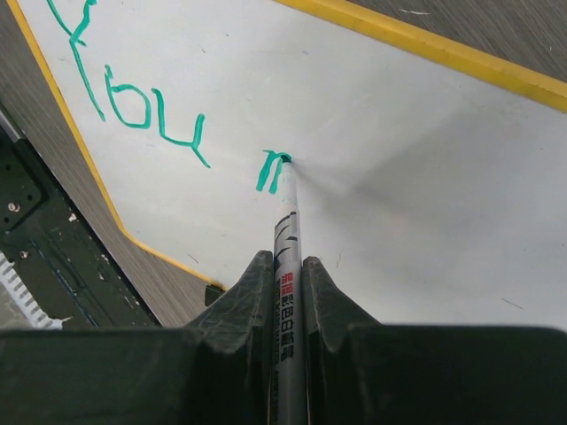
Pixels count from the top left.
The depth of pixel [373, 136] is 5.8 in.
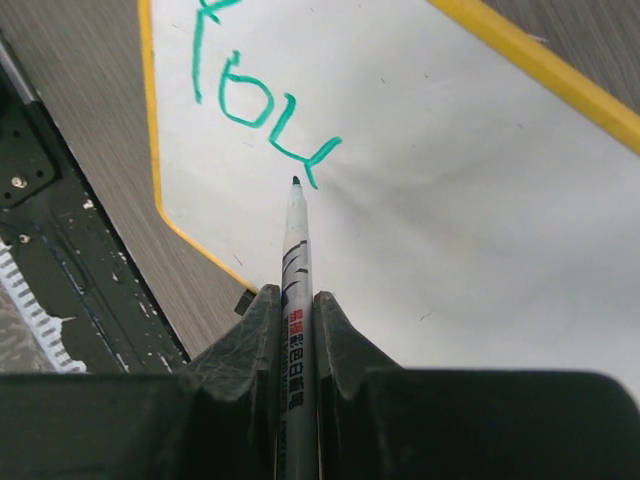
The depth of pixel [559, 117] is 4.8 in.
